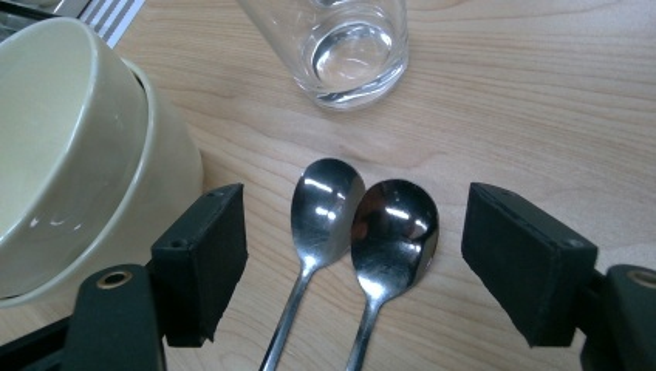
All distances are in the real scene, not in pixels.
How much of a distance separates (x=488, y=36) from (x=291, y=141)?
0.116 m

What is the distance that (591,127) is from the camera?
14.0 cm

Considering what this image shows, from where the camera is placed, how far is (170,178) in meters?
0.149

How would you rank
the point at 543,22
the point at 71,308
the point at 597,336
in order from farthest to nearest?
the point at 71,308 > the point at 543,22 > the point at 597,336

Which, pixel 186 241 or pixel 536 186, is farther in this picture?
pixel 536 186

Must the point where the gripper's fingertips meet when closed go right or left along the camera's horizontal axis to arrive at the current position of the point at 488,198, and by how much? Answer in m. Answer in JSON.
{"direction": "right", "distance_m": 0.034}

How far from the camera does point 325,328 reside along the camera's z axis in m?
0.147

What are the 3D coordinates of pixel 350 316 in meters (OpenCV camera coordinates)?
(0.010, 0.057, 0.145)

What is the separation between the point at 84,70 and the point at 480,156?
19.1cm

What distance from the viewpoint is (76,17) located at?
0.332m

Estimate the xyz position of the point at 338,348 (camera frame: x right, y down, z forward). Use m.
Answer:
(0.005, 0.069, 0.142)

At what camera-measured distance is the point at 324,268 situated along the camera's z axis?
0.513ft

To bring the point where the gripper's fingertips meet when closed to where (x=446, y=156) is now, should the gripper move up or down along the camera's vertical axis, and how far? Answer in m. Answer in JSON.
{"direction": "up", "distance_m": 0.020}

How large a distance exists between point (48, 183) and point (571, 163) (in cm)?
19.0

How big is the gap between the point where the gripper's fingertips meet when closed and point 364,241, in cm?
3.2

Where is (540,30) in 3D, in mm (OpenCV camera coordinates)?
(105, -76, 163)

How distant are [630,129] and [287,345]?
0.557 ft

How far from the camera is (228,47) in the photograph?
9.37 inches

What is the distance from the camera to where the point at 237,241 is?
9.3cm

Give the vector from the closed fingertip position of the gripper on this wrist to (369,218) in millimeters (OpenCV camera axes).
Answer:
(8, 7, 25)

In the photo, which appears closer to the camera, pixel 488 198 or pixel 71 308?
pixel 488 198

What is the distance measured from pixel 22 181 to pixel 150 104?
99 millimetres

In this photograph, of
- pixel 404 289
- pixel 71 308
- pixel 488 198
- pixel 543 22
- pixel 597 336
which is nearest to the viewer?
pixel 597 336

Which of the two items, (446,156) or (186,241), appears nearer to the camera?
(186,241)

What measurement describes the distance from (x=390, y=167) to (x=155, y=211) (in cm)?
10.8

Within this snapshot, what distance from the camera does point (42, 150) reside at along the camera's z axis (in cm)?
18.1

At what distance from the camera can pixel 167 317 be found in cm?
7.0
